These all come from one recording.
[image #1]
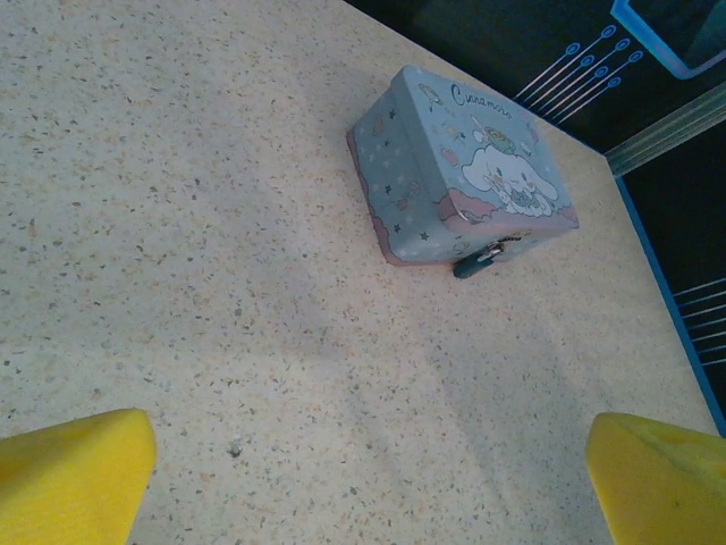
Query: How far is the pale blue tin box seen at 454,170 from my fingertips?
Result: around 234 mm
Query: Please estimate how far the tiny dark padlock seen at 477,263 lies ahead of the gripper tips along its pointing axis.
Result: around 259 mm
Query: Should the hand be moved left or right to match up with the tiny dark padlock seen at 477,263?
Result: right
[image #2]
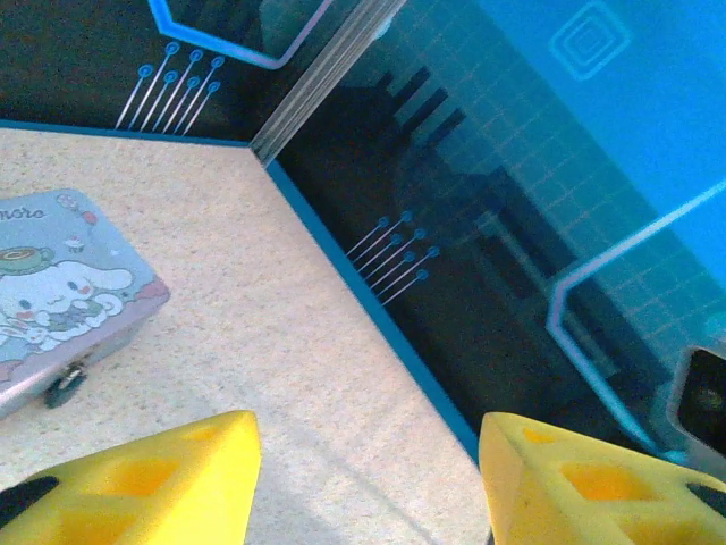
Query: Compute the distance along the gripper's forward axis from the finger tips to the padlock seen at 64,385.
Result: around 177 mm
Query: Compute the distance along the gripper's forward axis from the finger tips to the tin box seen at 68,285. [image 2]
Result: around 210 mm
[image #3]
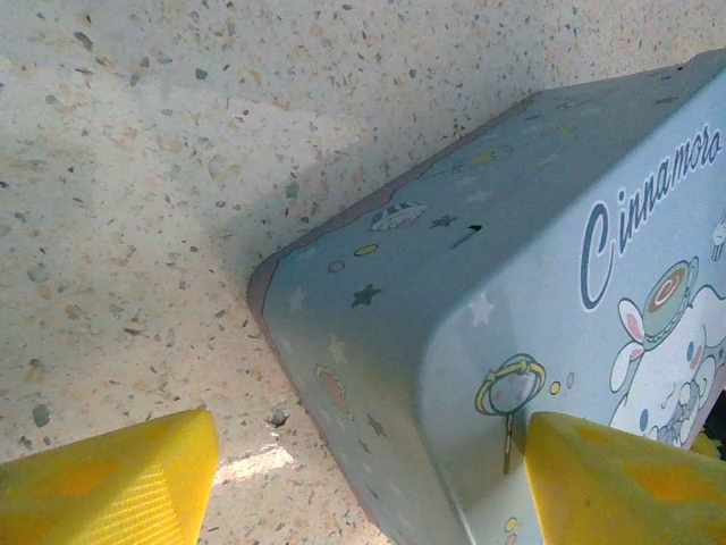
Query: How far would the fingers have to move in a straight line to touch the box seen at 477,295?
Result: around 40 mm
